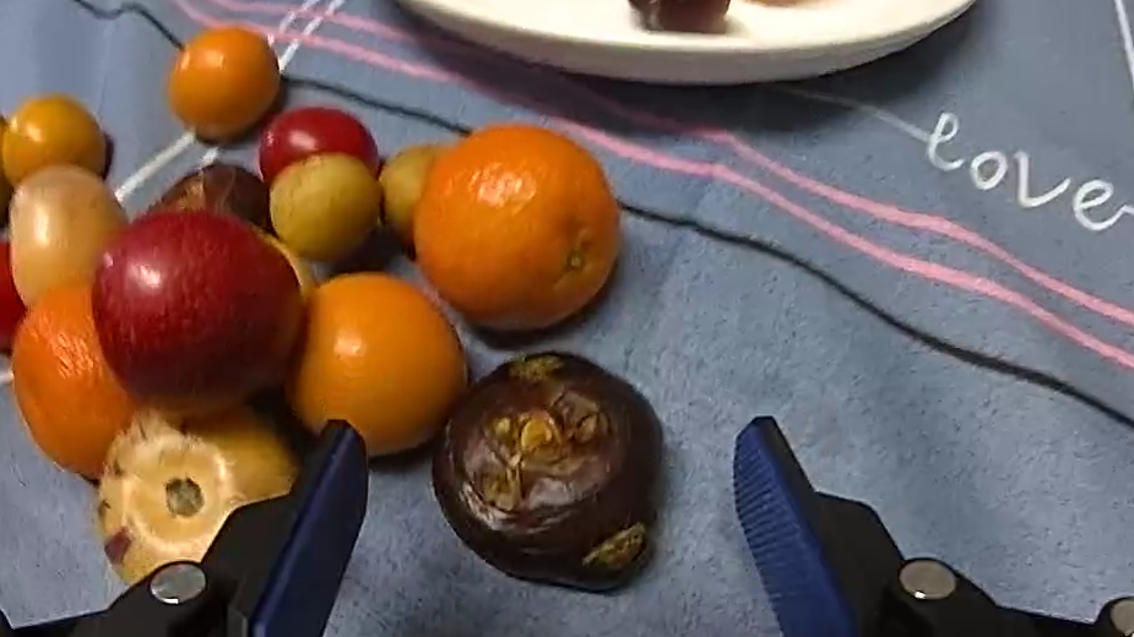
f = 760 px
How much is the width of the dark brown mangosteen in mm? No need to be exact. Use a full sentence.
To fit around the dark brown mangosteen, the fingers should spread 41 millimeters.

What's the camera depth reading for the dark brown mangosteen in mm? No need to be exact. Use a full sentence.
The dark brown mangosteen sits 129 millimeters from the camera.

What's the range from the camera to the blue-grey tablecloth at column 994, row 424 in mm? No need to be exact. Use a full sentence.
The camera is separated from the blue-grey tablecloth by 145 millimeters.

